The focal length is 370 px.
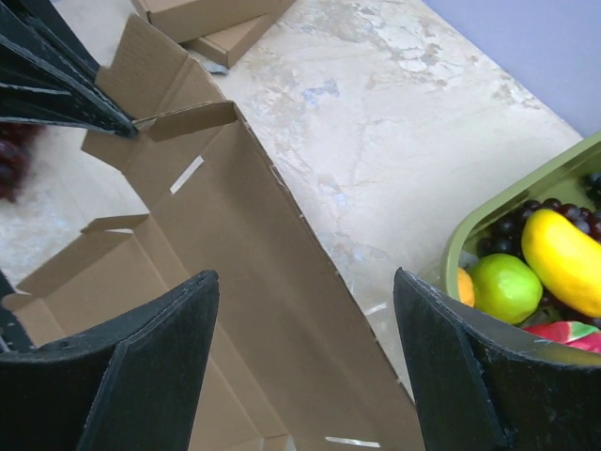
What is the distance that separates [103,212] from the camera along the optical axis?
16.76 inches

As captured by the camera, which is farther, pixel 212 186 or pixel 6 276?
pixel 6 276

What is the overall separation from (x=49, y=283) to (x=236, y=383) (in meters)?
0.182

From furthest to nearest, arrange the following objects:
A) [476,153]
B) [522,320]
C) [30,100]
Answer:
[476,153] → [522,320] → [30,100]

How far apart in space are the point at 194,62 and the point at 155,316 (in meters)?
0.128

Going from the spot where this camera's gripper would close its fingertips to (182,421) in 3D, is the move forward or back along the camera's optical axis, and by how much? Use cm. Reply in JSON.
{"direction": "back", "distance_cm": 4.4}

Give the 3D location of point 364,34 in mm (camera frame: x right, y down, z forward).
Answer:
(87, -302, 562)

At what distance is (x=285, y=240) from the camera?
0.607ft

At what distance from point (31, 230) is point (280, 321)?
35.4 cm

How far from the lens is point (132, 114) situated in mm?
206

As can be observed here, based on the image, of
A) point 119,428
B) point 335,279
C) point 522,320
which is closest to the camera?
point 119,428

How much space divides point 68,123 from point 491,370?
237 millimetres

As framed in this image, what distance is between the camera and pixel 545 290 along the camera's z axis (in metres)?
0.373

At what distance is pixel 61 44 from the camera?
0.182 meters

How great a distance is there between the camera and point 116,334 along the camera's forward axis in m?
0.081

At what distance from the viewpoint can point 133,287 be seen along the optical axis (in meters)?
0.291

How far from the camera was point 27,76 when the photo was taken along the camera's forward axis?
0.185 m

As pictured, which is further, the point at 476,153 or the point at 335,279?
the point at 476,153

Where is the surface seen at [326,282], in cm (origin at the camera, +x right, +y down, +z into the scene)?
(0.9, 2.5, 17.8)

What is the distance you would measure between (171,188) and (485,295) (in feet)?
0.997

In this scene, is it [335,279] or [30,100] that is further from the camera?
[30,100]

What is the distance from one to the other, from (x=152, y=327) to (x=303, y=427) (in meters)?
0.212

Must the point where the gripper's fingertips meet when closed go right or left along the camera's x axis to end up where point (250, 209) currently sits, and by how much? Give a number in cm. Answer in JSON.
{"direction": "left", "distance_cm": 2.9}

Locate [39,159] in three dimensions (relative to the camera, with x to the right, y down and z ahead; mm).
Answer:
(-322, -86, 438)

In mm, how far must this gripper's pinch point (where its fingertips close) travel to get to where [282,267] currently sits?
48

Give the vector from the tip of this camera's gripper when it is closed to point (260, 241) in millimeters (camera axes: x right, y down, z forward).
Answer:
(-24, -13, 48)

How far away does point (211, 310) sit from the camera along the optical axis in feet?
0.449
